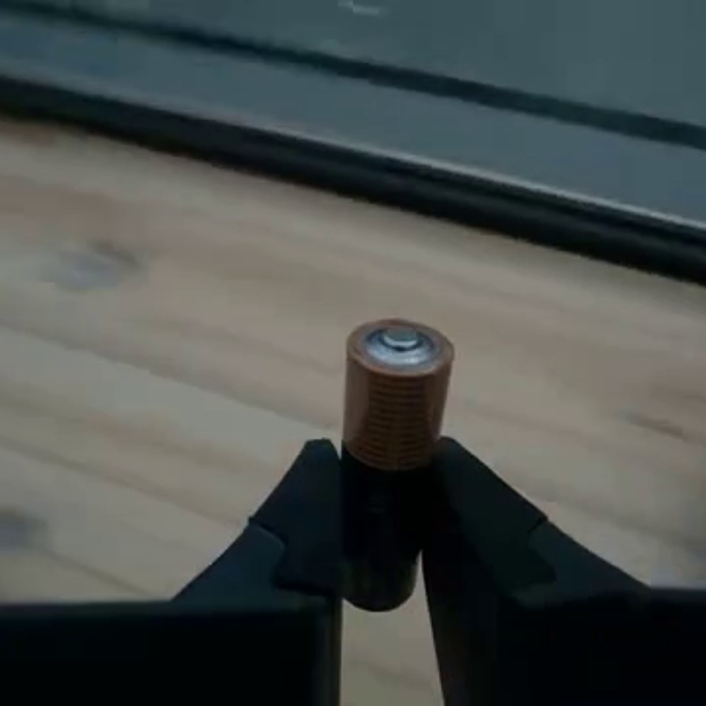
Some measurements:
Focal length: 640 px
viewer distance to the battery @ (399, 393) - 0.08 m
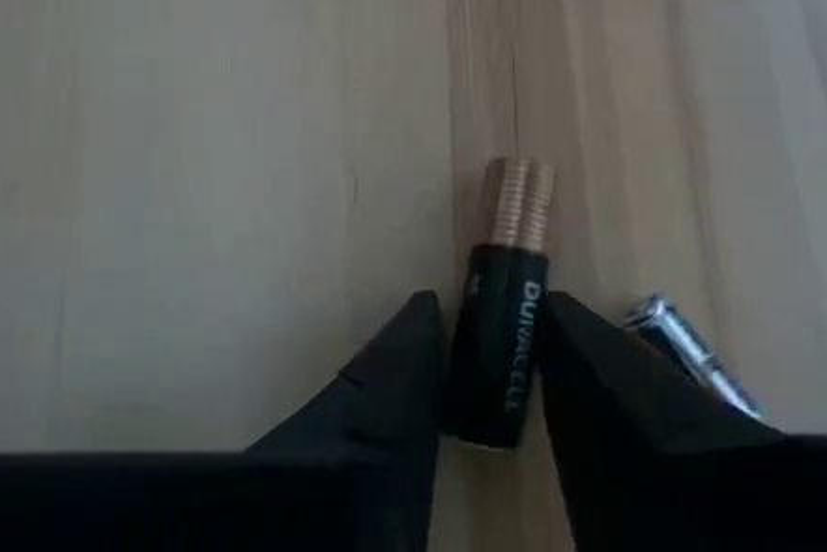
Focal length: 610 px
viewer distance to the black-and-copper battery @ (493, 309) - 0.10 m
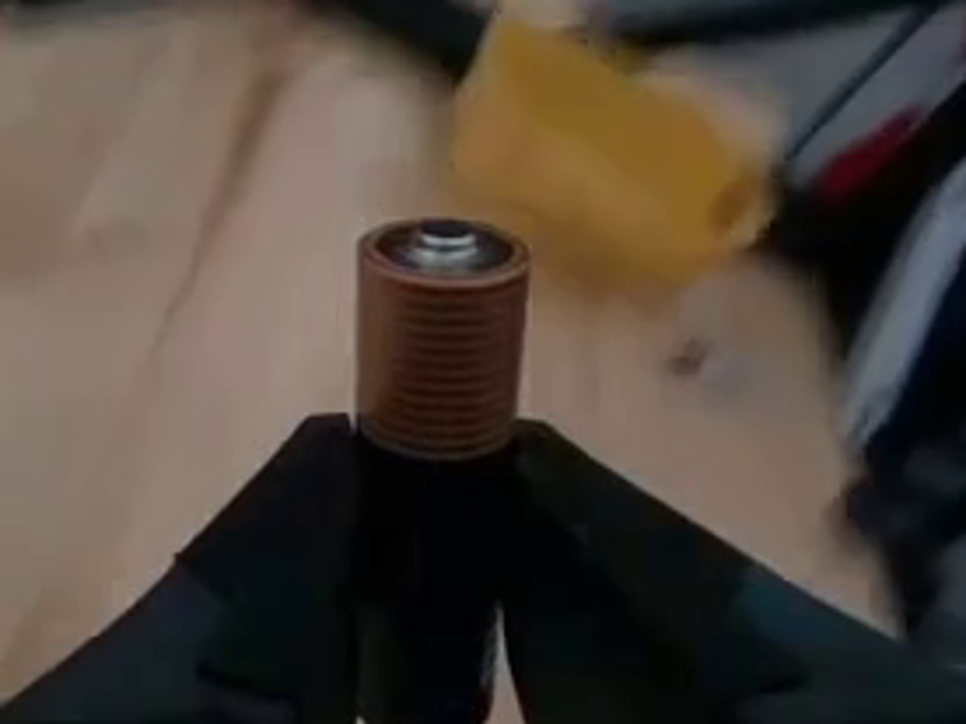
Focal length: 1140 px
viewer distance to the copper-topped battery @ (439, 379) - 0.09 m
